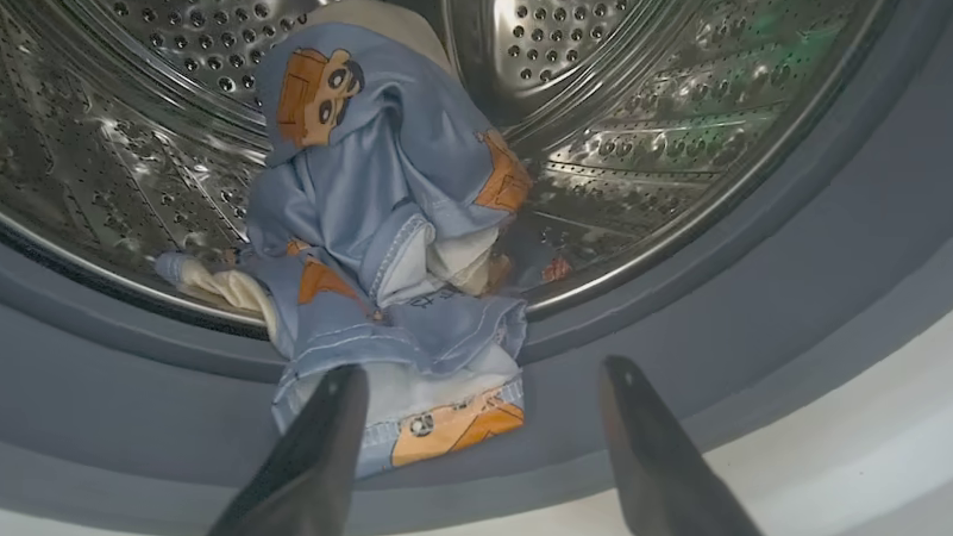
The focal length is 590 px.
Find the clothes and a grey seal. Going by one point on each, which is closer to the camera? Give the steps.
Clothes: at (381, 214), depth ≈ 23.2 cm
Grey seal: at (809, 260), depth ≈ 18.0 cm
Comparison: 18.0 < 23.2
Answer: grey seal
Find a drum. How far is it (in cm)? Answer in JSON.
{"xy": [643, 0], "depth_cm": 45.6}
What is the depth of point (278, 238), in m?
0.240
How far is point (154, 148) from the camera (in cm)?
41.6
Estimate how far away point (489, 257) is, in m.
0.265
